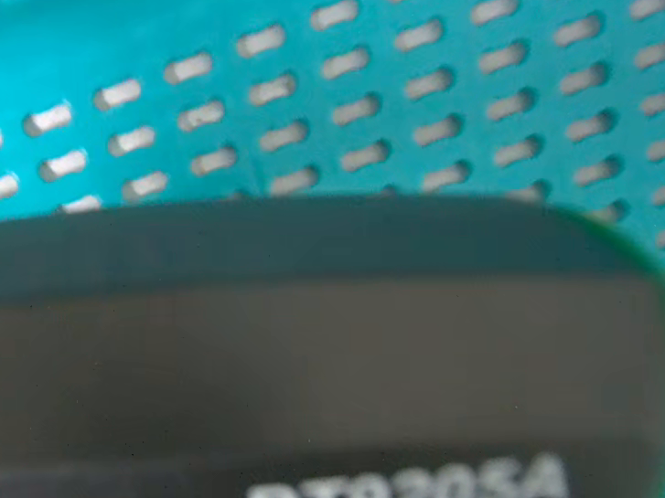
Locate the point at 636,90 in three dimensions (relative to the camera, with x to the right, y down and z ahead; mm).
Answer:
(58, -29, 159)

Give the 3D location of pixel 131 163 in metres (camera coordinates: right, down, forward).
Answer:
(-0.043, -0.018, 0.128)

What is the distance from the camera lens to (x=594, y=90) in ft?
0.511

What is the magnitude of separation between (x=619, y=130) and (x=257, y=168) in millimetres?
77

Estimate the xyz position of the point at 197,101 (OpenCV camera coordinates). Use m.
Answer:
(-0.029, -0.029, 0.131)

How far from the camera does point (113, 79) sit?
12.4 centimetres

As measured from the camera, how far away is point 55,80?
0.396ft

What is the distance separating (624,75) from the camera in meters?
0.157

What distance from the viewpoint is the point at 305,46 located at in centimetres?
13.6

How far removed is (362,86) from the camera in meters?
0.141

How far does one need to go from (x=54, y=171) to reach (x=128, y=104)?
0.021 metres

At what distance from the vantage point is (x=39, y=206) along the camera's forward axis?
12.3cm

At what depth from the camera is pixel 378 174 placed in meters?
0.145

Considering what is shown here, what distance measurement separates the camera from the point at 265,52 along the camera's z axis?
0.134 m
